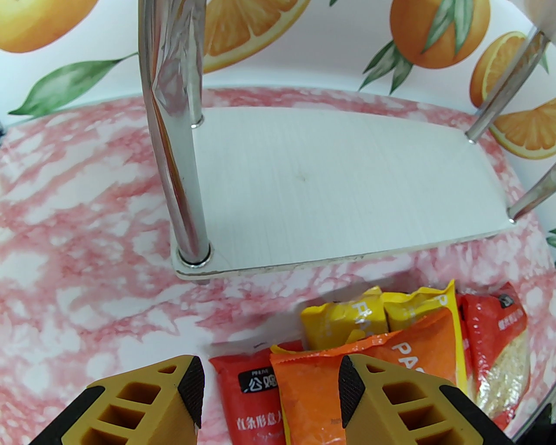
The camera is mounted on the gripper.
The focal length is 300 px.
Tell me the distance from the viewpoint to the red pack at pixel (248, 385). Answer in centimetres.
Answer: About 22.1 centimeters from the camera.
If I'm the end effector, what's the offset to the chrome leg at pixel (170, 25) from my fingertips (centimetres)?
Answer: Move 2.2 centimeters left, 10.4 centimeters up and 2.4 centimeters forward.
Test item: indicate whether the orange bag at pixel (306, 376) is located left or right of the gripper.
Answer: Looks like right.
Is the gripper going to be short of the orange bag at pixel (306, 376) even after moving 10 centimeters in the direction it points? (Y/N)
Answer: N
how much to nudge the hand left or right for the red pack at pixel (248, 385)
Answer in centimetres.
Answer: Probably 1.0 centimeters left.
